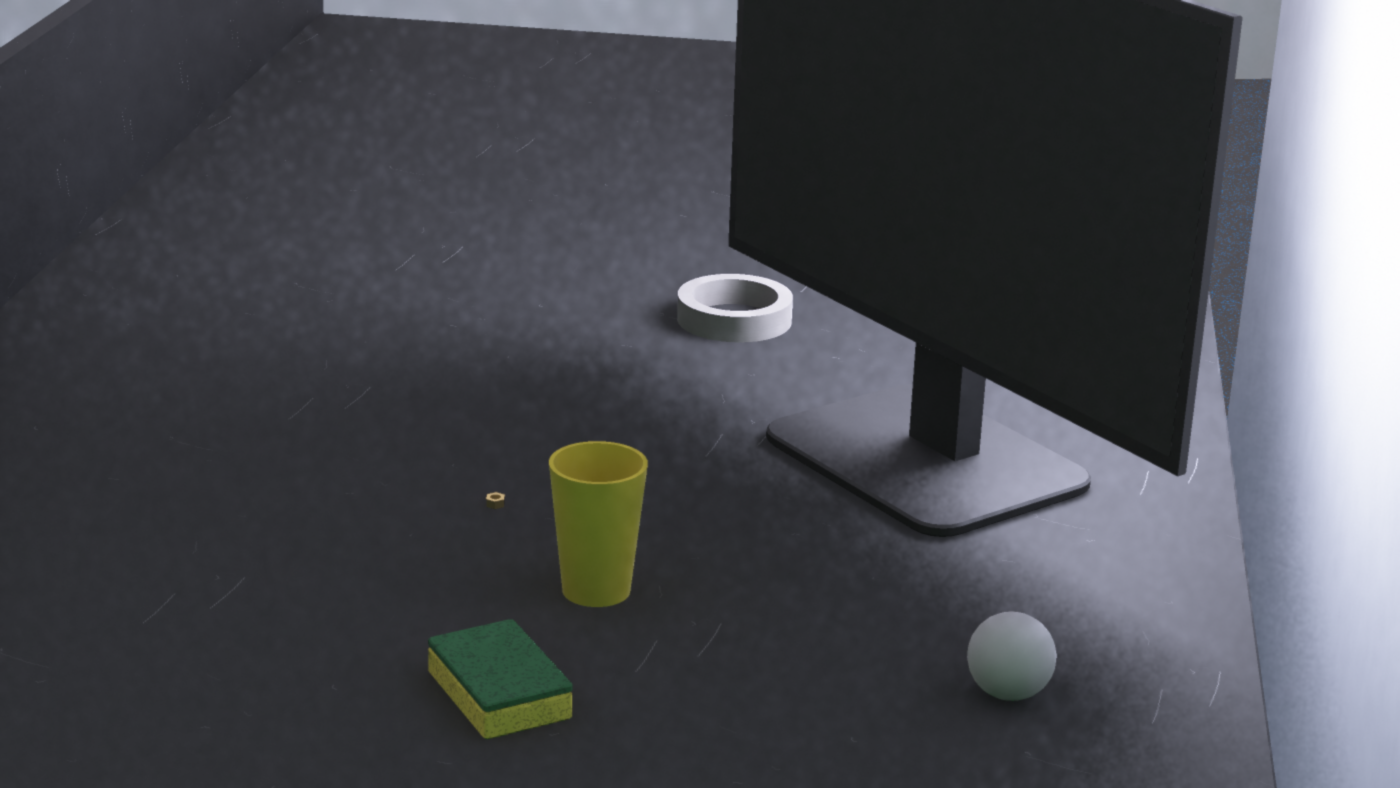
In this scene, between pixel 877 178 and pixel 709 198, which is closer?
pixel 877 178

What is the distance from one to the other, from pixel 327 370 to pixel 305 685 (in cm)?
50.6

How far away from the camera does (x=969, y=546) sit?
5.817 feet

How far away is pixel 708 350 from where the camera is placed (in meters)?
2.090

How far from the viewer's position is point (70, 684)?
5.117 ft

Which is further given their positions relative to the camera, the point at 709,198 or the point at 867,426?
the point at 709,198

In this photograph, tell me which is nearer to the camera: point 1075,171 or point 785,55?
point 1075,171

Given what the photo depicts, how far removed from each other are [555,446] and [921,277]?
313 mm

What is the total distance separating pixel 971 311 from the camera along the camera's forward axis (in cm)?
181.0

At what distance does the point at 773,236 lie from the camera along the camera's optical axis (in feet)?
6.542

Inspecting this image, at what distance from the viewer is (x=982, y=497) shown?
5.986 ft

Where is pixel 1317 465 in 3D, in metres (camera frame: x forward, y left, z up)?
(2.231, -0.563, -0.065)

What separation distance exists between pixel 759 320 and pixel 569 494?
507mm

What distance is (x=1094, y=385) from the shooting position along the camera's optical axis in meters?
1.717

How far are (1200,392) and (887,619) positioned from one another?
0.495 m

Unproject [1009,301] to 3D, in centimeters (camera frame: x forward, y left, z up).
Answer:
(177.2, -22.4, 6.7)

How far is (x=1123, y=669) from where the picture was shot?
161.8 centimetres
